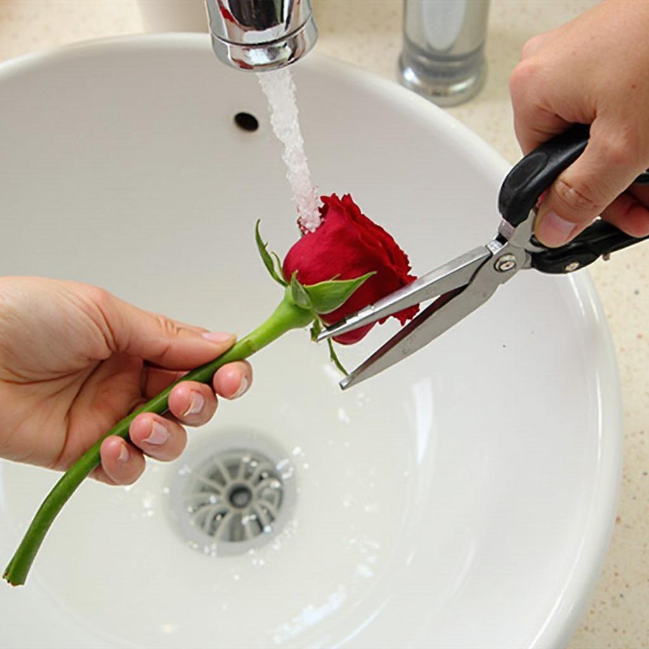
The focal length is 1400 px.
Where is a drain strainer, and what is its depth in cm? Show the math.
Location: (232, 494)
Opposite edges: (182, 535), (282, 452)
Apparent size = sqrt((282 - 182)^2 + (535 - 452)^2) = 130 px
True size: about 7.5 cm
Distance = focal length * true size / apparent size = 1400 * 7.5 / 130 = 80.8 cm
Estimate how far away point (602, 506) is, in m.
0.619
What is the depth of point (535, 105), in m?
0.602
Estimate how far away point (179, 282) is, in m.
0.831
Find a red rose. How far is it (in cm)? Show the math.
Location: (350, 260)
Opposite edges: (320, 208), (403, 324)
Apparent size = sqrt((403 - 320)^2 + (324 - 208)^2) = 143 px
True size: about 6.1 cm
Distance = focal length * true size / apparent size = 1400 * 6.1 / 143 = 59.7 cm
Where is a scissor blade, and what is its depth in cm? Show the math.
Location: (414, 291)
Opposite edges: (317, 340), (490, 255)
Apparent size = sqrt((490 - 317)^2 + (340 - 255)^2) = 193 px
True size: about 8.4 cm
Distance = focal length * true size / apparent size = 1400 * 8.4 / 193 = 60.9 cm
